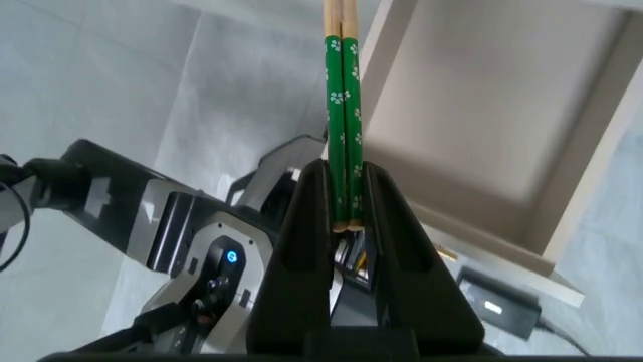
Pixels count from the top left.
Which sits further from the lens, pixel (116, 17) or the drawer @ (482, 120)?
Pixel (116, 17) lies farther out.
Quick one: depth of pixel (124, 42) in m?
Roughly 1.057 meters.
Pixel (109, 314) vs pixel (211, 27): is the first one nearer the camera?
no
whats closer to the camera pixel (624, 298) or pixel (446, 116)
Looks like pixel (446, 116).
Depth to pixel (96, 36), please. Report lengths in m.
Looks like 0.985 meters.
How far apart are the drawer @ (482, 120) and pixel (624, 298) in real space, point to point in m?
My estimate is 0.636 meters.
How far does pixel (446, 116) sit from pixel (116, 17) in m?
Approximately 1.011 meters.
